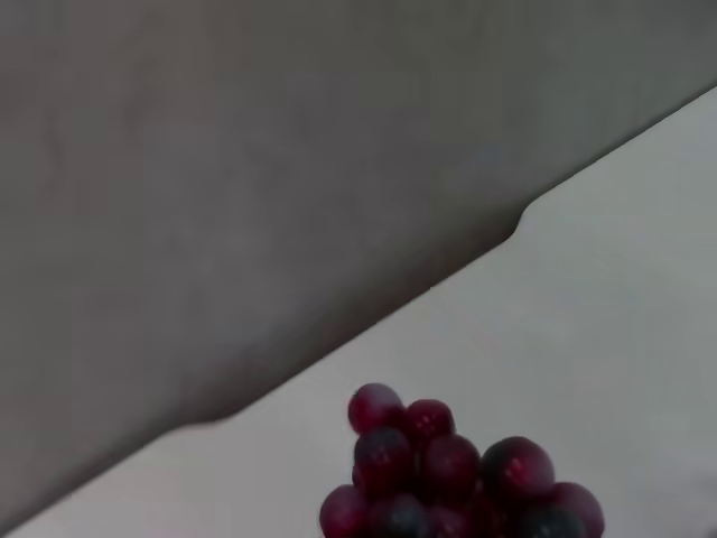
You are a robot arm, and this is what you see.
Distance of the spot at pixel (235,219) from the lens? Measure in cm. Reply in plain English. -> Looking through the camera, the spot at pixel (235,219) is about 49.9cm away.
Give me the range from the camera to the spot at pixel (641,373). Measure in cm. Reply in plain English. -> The distance between the lens and the spot at pixel (641,373) is 52.4cm.
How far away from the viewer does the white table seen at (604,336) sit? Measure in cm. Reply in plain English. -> Measured from the camera, the white table seen at (604,336) is 55.4cm away.
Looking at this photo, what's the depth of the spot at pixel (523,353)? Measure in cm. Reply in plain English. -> In camera coordinates, the spot at pixel (523,353) has a depth of 55.6cm.
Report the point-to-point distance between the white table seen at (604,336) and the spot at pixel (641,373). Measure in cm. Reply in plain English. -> The distance separating the white table seen at (604,336) and the spot at pixel (641,373) is roughly 4.3cm.
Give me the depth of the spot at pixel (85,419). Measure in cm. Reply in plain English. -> Relative to the camera, the spot at pixel (85,419) sits at a depth of 51.8cm.
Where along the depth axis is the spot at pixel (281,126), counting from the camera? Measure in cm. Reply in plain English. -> The z-distance from the camera to the spot at pixel (281,126) is 47.7cm.
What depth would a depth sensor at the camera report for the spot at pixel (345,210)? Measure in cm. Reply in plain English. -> The spot at pixel (345,210) sits 55.3cm from the camera.
